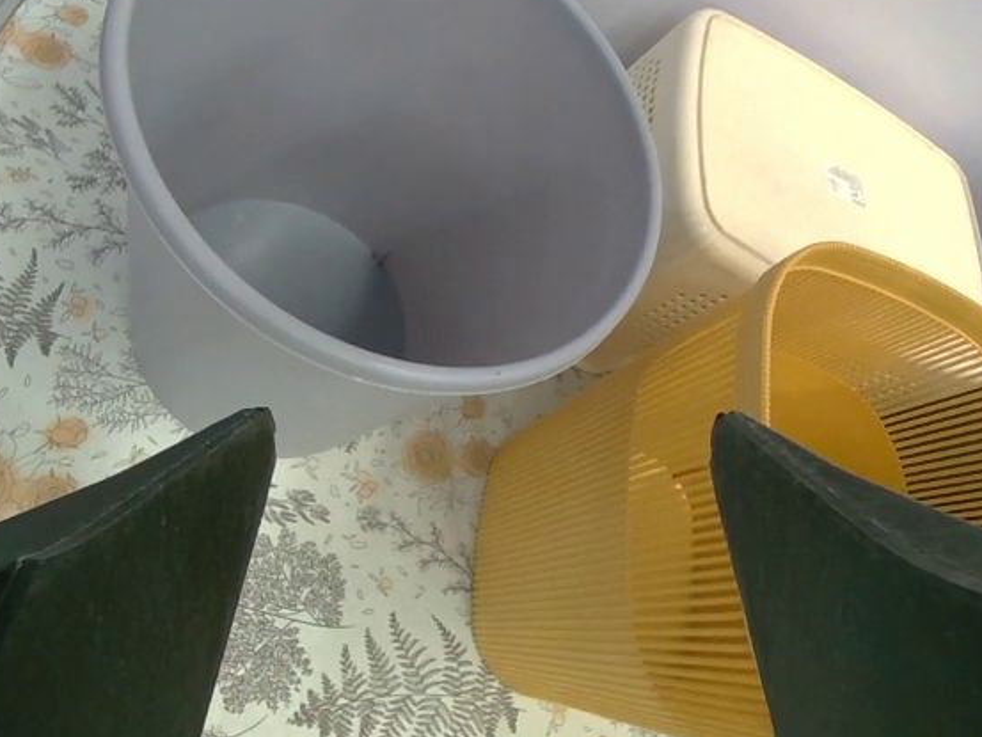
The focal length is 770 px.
Input: How far forward of the tool tip is the grey bucket seen at column 377, row 126, along the tool axis?
Output: 329 millimetres along the approach axis.
Input: Is the container seen at column 853, row 354 on the gripper's right or left side?
Output: Going by the photo, right.
Input: To center the gripper on the grey bucket seen at column 377, row 126, go left or right?
Output: Left.
